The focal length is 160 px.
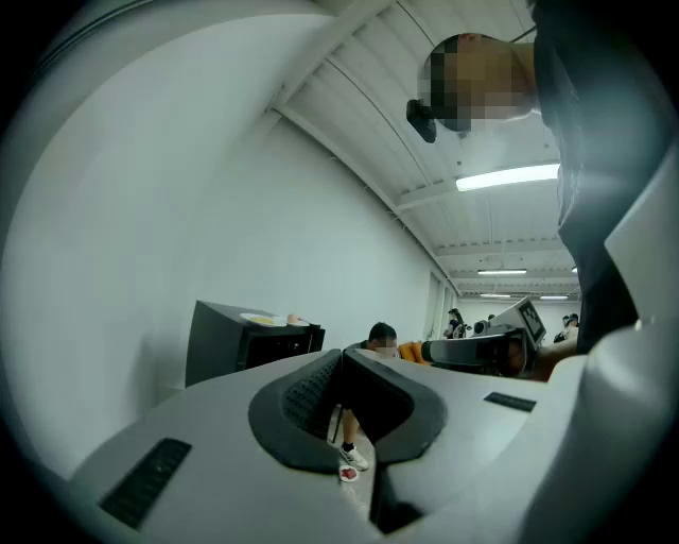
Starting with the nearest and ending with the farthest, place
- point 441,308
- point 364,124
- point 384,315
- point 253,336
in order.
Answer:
point 253,336 < point 364,124 < point 384,315 < point 441,308

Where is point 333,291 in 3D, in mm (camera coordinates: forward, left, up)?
(1588, 63, -203)

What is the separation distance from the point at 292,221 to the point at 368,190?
1.243 m

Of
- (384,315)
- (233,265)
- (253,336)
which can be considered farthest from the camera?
(384,315)

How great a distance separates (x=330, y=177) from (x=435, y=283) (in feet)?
13.014

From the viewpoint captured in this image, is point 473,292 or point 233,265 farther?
point 473,292

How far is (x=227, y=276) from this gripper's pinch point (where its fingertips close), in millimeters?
1164

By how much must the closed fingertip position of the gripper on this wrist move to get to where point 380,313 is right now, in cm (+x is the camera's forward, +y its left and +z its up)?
(199.2, -54.1, -52.6)

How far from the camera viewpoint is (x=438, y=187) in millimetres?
1722

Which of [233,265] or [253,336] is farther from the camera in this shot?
[233,265]

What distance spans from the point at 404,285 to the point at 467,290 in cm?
406.6

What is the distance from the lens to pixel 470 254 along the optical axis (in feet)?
9.041

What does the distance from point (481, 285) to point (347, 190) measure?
18.683ft

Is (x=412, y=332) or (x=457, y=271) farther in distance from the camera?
(x=457, y=271)

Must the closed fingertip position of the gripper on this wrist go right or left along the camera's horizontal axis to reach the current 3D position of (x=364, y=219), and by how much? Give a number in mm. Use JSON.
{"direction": "right", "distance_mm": 296}

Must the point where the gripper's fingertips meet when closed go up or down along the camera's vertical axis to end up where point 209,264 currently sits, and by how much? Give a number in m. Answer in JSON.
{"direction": "up", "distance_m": 0.102}

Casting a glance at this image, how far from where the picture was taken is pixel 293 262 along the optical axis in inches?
51.80

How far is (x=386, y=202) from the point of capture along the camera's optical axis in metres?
2.084

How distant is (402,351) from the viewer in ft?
7.404

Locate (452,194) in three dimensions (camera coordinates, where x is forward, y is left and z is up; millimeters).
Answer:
(1632, -1389, 945)

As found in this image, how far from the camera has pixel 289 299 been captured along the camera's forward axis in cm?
127.9

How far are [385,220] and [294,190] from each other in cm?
141.3

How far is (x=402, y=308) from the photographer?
251.7 cm

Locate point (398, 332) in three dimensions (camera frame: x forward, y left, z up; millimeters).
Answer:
(2429, -949, -986)

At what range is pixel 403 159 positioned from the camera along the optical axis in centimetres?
158.7

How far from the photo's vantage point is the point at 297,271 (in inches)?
52.67

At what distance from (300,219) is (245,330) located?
1.162m
